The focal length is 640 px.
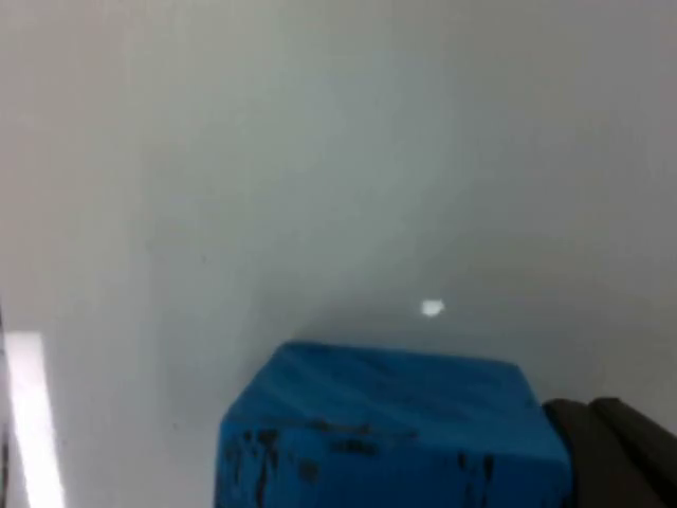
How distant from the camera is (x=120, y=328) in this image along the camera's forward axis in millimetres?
147

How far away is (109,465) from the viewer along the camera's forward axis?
0.493 feet

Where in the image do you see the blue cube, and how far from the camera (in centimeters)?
[391, 429], 9.6 centimeters

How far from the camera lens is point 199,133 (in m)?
0.140

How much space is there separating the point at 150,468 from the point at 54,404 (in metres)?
0.027

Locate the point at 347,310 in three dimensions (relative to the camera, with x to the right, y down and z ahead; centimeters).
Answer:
(0.2, 0.8, 14.0)

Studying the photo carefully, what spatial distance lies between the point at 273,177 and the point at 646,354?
8.6cm

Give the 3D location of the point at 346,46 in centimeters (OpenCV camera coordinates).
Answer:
(0.2, -4.7, 13.4)

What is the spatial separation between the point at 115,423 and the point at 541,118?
0.376 feet

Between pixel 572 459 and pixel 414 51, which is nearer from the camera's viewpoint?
pixel 572 459

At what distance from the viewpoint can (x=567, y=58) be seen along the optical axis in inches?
5.08

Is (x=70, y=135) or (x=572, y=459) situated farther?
(x=70, y=135)

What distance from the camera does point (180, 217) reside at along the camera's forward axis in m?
0.142

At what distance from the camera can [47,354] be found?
0.490ft

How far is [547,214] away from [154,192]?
0.275ft

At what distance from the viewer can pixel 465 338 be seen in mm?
137

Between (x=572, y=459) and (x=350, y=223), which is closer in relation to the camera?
(x=572, y=459)

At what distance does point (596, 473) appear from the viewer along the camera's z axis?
9.0 cm
